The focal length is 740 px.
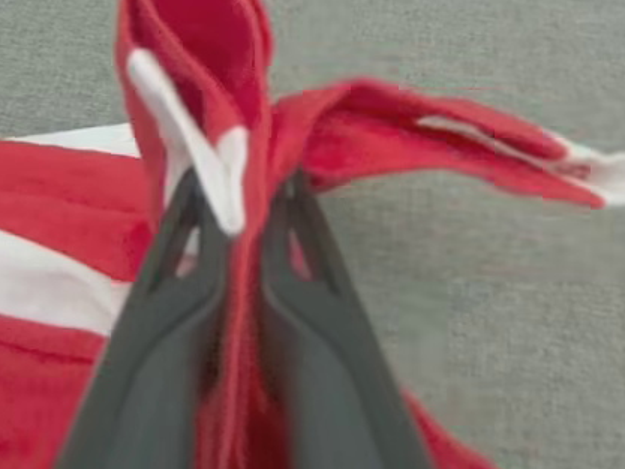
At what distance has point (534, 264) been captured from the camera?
21.3cm

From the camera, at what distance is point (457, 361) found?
0.197 meters

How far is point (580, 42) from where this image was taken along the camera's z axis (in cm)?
25.9

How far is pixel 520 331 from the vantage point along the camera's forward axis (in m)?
0.203

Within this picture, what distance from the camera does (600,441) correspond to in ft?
0.634

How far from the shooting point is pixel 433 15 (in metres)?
0.258

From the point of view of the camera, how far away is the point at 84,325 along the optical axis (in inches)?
6.68

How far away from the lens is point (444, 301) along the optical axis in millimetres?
204

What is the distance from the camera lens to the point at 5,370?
16.7 centimetres
